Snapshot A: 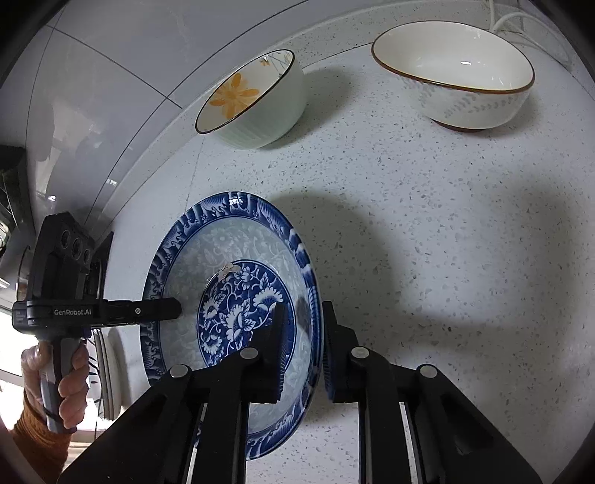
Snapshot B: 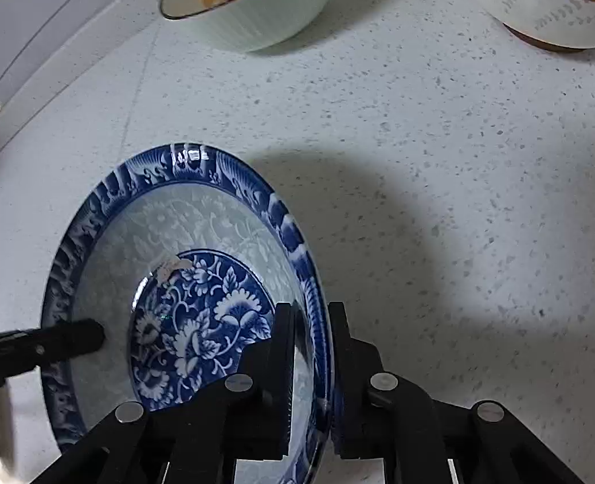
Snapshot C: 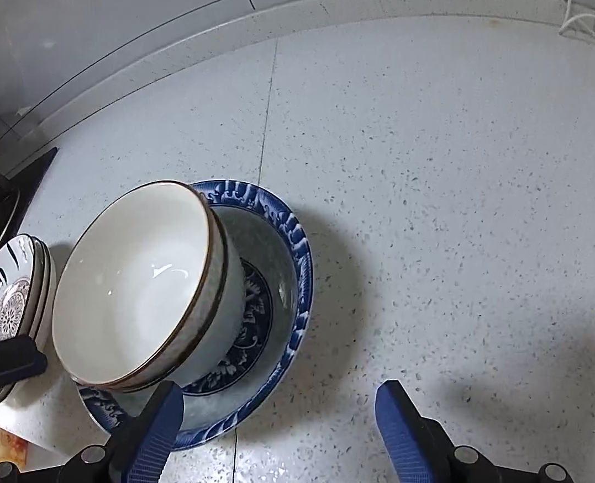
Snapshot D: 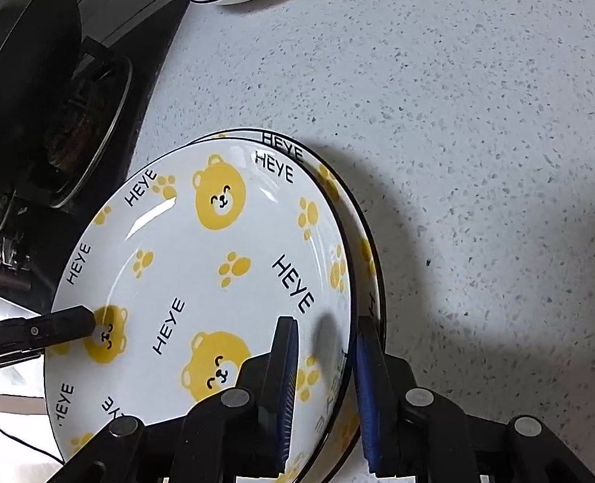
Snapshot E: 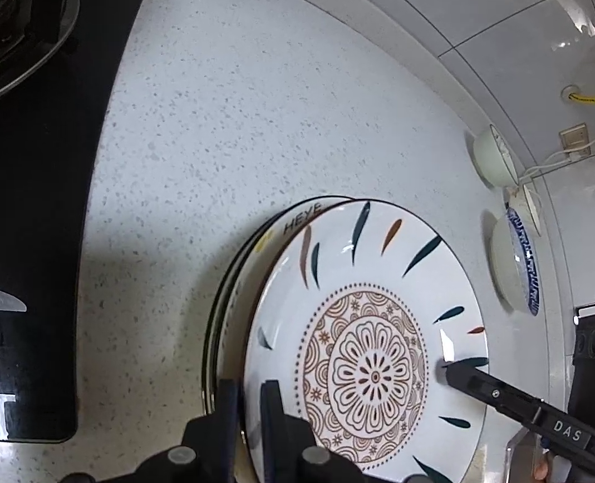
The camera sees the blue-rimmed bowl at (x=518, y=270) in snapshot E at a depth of 41 cm.
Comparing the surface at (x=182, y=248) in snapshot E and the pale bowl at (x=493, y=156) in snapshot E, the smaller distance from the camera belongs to the surface at (x=182, y=248) in snapshot E.
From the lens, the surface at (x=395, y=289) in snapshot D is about 14 cm away.
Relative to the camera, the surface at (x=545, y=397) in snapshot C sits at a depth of 13 cm.
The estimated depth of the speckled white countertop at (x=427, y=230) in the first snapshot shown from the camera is 11 cm.
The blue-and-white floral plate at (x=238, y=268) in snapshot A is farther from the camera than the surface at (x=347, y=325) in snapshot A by 3 cm.
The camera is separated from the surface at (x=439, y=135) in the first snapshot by 12 cm.
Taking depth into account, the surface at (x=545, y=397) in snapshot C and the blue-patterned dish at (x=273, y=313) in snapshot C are 16 cm apart.
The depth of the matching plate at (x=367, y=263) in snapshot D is 12 cm.
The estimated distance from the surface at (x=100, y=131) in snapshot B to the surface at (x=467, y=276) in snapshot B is 28 cm.
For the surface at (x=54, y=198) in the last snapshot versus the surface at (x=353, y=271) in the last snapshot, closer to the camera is the surface at (x=54, y=198) in the last snapshot.
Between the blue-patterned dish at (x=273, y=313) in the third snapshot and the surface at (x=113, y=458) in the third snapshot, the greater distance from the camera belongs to the blue-patterned dish at (x=273, y=313) in the third snapshot.
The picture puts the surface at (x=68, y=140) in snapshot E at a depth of 15 cm.
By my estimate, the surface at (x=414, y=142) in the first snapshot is 13 cm from the camera.
